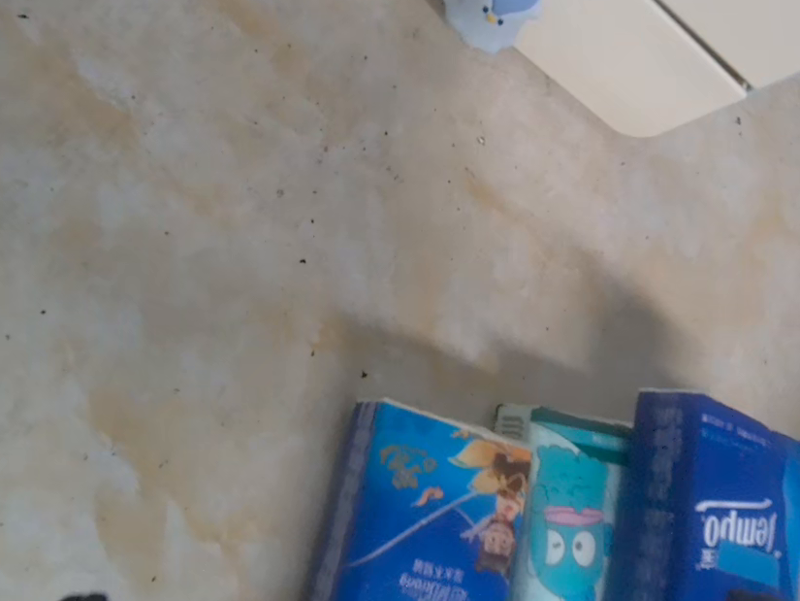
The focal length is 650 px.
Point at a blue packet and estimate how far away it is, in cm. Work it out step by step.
Position in the image: (707, 528)
Endpoints: (614, 532), (799, 561)
Apparent size = √((799 - 614)² + (561 - 532)²) = 187 px
Actual size ≈ 5.4 cm
Depth = focal length × actual size / apparent size = 650 × 5.4 / 187 = 18.8 cm
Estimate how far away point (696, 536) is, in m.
0.176
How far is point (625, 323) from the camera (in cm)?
25.2
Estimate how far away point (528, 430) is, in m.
0.200
